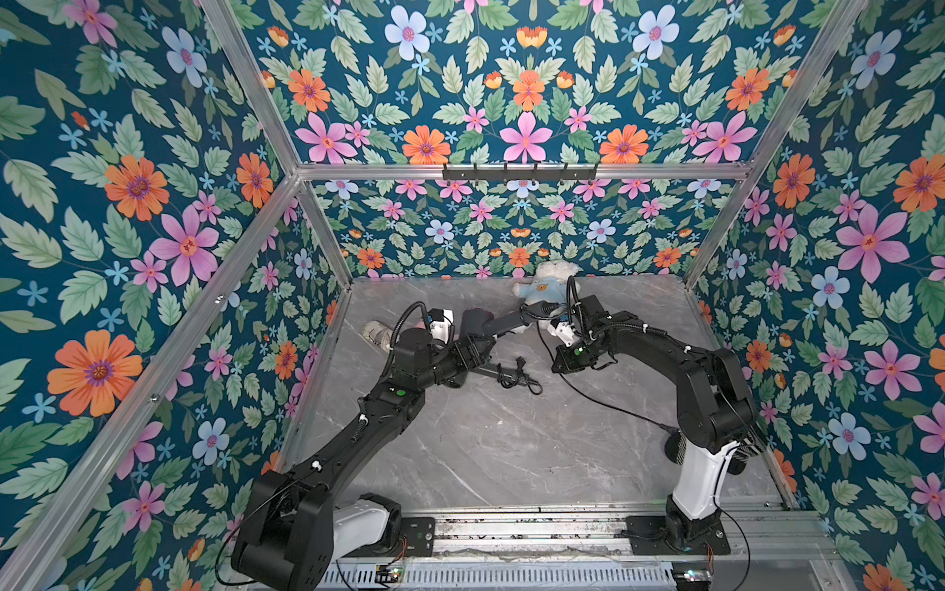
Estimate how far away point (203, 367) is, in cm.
69.6
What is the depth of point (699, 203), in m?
1.047
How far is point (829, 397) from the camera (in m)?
0.761
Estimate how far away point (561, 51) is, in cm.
75.2
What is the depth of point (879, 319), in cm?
65.6
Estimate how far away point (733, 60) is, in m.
0.770
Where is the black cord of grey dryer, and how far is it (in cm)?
(535, 387), 96.1 cm
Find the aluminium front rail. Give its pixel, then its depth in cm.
(806, 536), 76.5 cm
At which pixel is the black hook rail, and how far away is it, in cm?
(505, 175), 92.2 cm
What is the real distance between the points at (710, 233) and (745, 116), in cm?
33.8
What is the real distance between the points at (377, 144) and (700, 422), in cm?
91.6
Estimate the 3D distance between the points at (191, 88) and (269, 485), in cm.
72.2
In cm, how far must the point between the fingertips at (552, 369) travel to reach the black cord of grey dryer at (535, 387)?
7.0
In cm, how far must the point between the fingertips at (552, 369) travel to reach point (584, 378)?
11.1
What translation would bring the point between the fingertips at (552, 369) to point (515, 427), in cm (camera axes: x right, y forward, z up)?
-10.1, -3.5, -14.1
